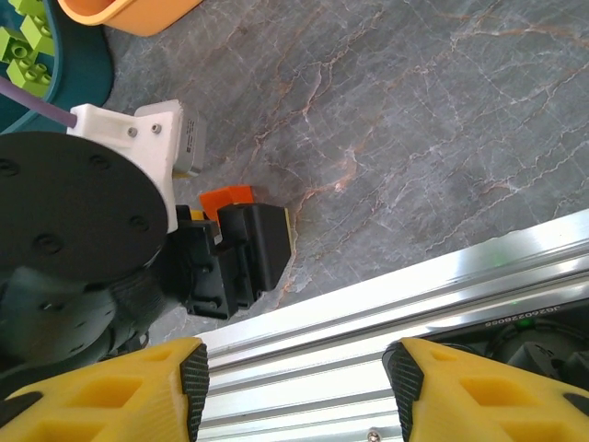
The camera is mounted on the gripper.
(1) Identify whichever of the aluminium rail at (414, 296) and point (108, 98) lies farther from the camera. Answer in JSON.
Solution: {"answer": "point (108, 98)"}
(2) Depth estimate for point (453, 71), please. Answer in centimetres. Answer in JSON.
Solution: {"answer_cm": 23.8}
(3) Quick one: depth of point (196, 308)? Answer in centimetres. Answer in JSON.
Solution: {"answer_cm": 22.0}
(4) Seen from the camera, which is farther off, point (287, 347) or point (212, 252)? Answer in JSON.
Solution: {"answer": "point (287, 347)"}
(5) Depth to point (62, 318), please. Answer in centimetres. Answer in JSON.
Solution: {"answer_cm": 10.8}
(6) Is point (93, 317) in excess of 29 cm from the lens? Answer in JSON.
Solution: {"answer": false}
